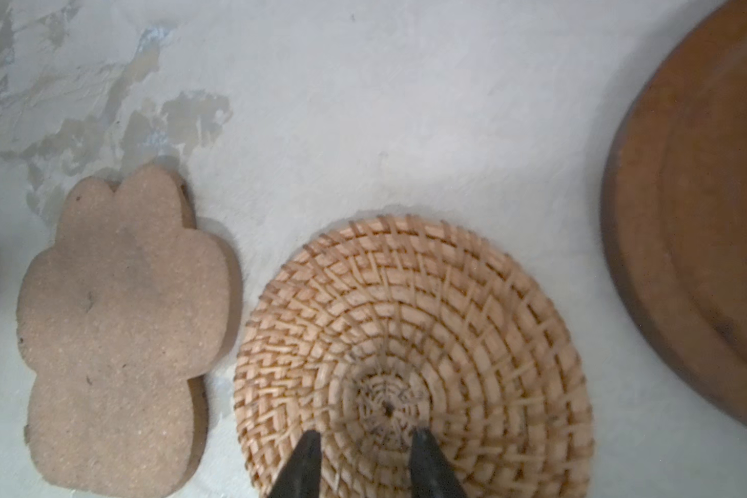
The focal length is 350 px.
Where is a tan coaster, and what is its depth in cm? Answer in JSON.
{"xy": [405, 329], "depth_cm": 10.4}
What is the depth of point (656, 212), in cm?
8.4
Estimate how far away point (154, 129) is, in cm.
15.4
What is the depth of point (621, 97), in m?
0.098
